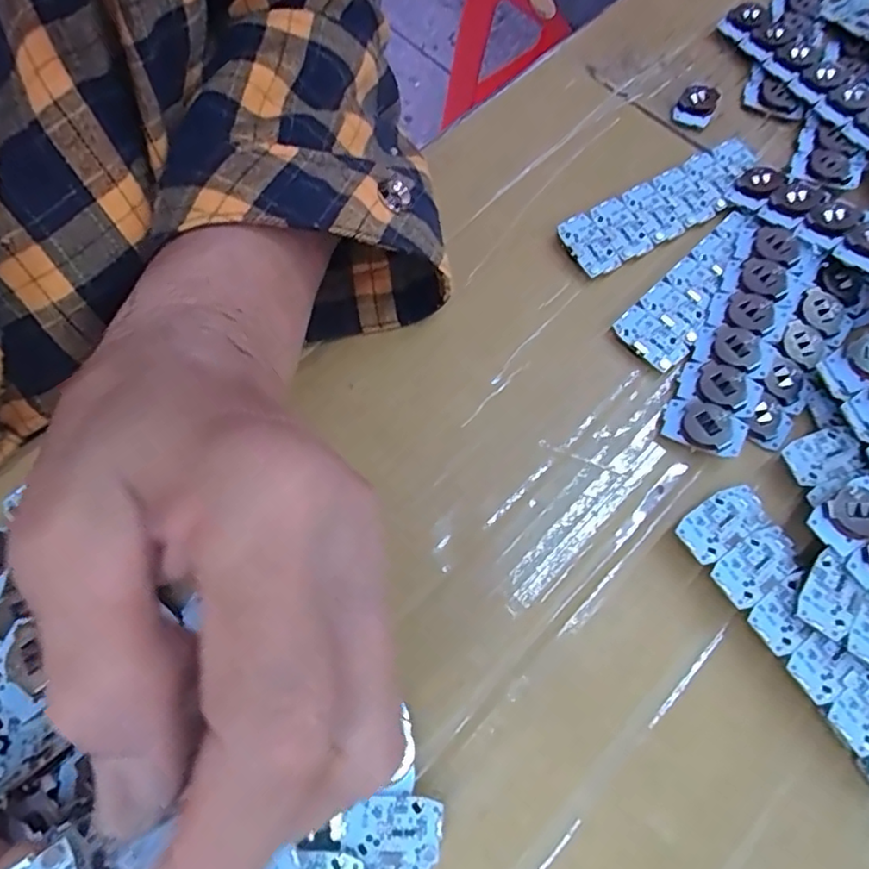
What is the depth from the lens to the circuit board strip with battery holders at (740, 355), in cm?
25.2
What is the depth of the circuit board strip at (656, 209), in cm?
28.0
